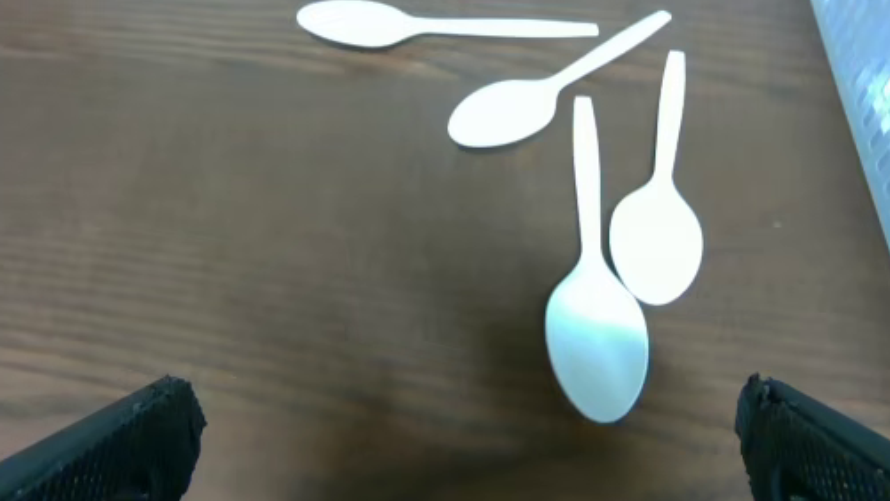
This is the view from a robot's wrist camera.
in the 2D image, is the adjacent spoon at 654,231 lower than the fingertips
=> no
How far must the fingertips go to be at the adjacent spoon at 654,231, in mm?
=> around 170 mm
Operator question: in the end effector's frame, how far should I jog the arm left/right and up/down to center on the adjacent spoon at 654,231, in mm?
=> right 81 mm and down 44 mm
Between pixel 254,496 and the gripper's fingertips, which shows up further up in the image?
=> the gripper's fingertips
